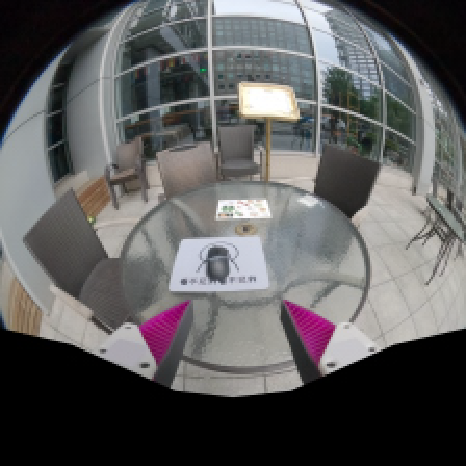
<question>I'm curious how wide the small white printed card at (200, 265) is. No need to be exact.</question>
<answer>Around 26 cm</answer>
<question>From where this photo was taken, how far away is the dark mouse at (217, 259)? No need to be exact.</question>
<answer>Around 48 cm</answer>
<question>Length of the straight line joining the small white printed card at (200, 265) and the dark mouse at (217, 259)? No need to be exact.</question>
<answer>Around 7 cm</answer>
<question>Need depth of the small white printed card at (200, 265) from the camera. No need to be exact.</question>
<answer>Around 52 cm</answer>
